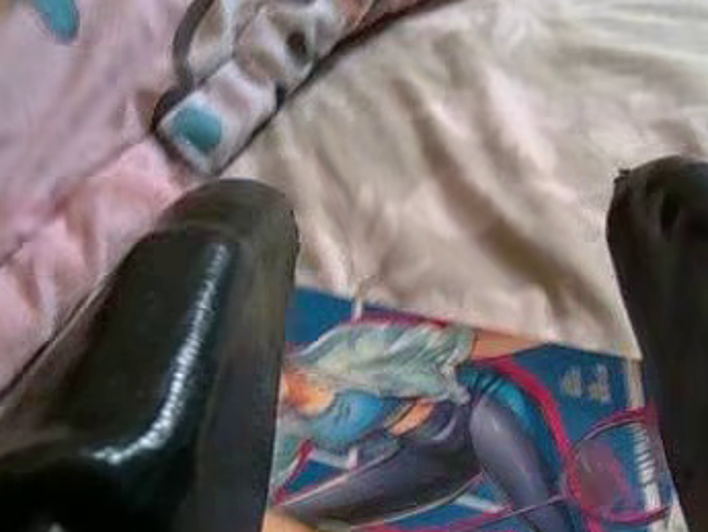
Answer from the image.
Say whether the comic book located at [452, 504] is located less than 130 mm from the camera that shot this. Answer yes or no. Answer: no
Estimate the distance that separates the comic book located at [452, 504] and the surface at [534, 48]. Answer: 331 mm
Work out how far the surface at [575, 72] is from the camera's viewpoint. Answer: 491 mm
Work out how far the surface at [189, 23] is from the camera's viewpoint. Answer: 483 mm
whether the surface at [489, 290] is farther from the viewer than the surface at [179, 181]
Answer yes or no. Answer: no
